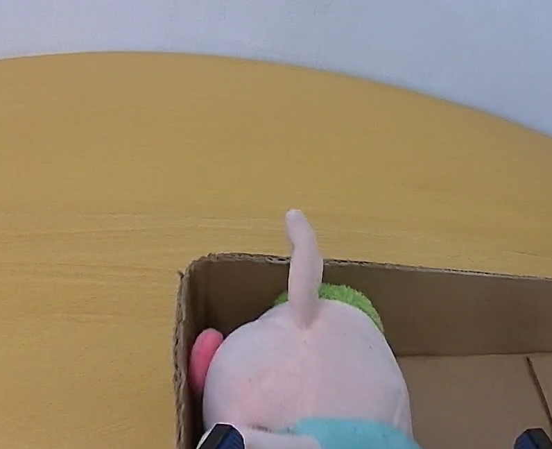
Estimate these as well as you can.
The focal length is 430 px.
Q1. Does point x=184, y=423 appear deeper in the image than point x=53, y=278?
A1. nope

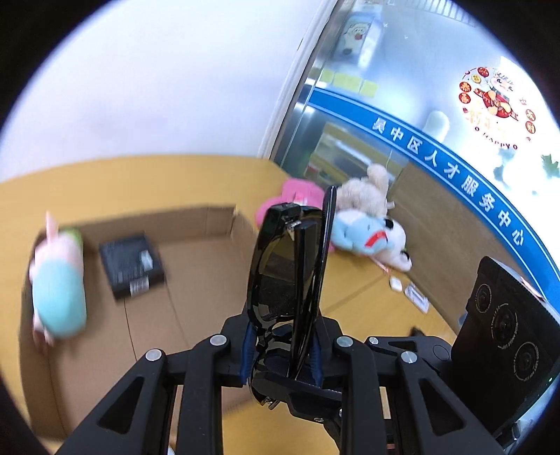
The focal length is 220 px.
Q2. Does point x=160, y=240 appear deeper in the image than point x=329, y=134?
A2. nope

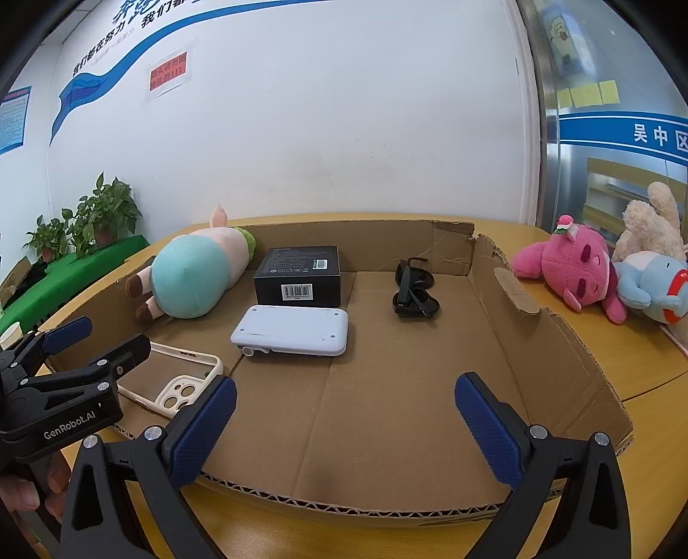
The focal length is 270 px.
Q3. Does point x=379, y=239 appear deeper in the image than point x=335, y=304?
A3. yep

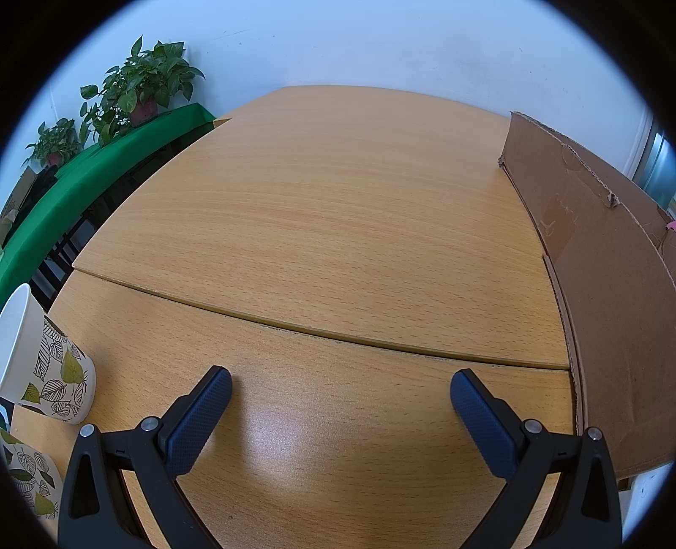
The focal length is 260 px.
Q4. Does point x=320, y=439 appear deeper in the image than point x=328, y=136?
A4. nope

